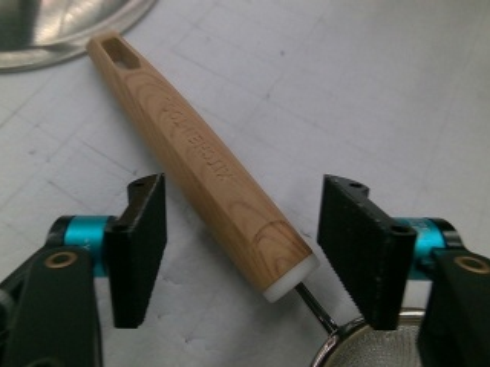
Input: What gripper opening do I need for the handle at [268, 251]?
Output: approximately 2.1 centimetres
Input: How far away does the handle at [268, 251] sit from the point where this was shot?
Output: approximately 9.4 centimetres
